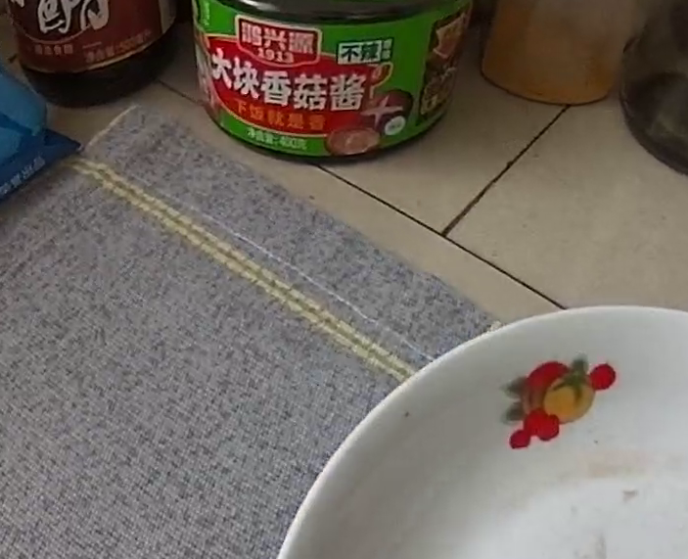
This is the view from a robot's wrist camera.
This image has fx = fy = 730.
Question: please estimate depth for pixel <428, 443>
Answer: 151 millimetres

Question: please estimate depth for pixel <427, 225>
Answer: 238 millimetres

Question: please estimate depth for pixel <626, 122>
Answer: 276 millimetres

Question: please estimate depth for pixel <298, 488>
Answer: 180 millimetres

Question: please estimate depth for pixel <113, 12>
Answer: 243 millimetres

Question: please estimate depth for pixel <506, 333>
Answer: 156 millimetres

